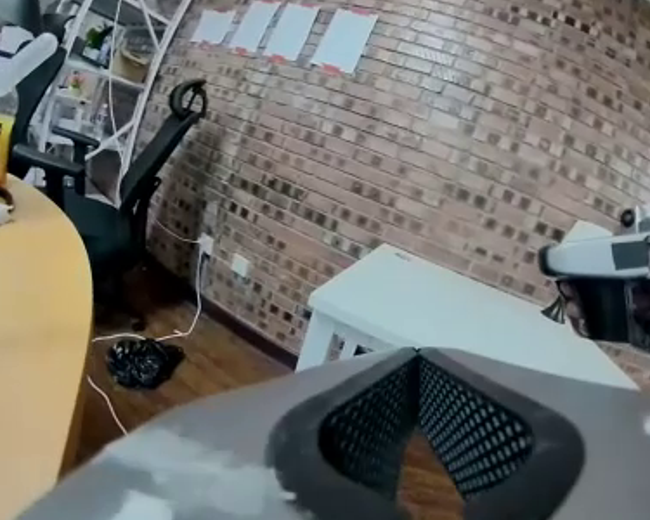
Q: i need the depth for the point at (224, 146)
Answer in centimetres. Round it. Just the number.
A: 126
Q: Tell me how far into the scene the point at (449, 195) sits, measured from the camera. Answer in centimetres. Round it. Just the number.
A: 87
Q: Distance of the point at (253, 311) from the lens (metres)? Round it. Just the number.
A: 1.35
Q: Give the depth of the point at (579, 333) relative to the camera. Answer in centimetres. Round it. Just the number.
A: 17
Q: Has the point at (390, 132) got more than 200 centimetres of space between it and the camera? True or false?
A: false
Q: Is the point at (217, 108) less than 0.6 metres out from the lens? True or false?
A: false
